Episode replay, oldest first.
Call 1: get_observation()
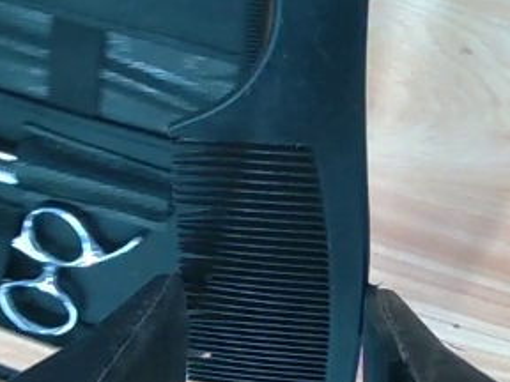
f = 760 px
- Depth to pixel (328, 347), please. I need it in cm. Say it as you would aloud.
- fifteen centimetres
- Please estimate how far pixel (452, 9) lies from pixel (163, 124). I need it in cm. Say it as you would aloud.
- ten centimetres
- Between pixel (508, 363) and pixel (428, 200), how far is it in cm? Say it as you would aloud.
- seven centimetres
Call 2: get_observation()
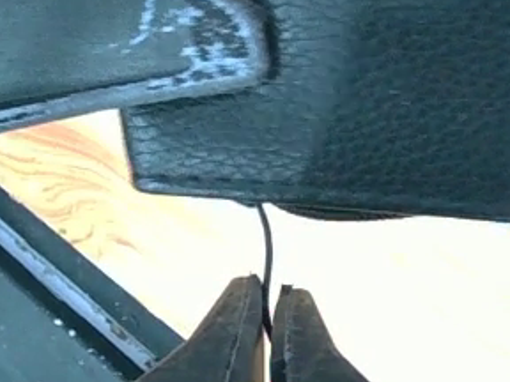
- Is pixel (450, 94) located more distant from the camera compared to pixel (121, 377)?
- no
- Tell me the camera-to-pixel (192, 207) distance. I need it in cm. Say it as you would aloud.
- twenty-four centimetres
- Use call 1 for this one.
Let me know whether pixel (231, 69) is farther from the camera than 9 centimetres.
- yes
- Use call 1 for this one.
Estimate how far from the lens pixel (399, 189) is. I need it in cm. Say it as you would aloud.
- twenty-four centimetres
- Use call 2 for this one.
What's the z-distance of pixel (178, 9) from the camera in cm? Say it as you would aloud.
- thirteen centimetres
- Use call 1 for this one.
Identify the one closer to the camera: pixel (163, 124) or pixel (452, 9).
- pixel (452, 9)
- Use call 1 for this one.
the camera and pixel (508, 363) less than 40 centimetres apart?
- yes
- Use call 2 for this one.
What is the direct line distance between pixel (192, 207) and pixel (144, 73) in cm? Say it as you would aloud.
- eleven centimetres
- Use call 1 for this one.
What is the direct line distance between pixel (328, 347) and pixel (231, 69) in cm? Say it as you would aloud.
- ten centimetres
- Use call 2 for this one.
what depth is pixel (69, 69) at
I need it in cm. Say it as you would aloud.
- thirteen centimetres
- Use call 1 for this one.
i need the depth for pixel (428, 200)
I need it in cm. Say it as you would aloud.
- twenty-four centimetres
